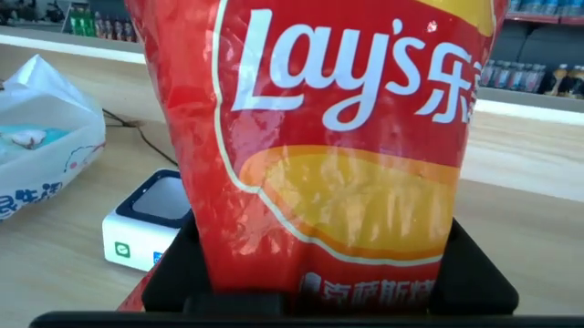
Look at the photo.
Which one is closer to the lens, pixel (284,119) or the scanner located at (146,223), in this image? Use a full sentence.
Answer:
For pixel (284,119) versus the scanner located at (146,223), closer to the camera is pixel (284,119).
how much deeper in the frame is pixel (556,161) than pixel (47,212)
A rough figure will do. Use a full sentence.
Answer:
The distance from the camera to pixel (556,161) minus the distance to pixel (47,212) comes out to 11 cm.
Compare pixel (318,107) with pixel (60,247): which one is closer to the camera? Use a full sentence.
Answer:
Of pixel (60,247) and pixel (318,107), the one nearer the lens is pixel (318,107).
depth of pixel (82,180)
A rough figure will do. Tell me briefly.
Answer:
From the lens, pixel (82,180) is about 46 cm away.
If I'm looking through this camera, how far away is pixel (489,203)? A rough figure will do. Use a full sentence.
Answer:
From where the picture was taken, pixel (489,203) is about 49 cm away.
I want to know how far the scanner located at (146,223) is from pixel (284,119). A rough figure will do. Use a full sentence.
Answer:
The segment joining the scanner located at (146,223) and pixel (284,119) has a length of 28 cm.
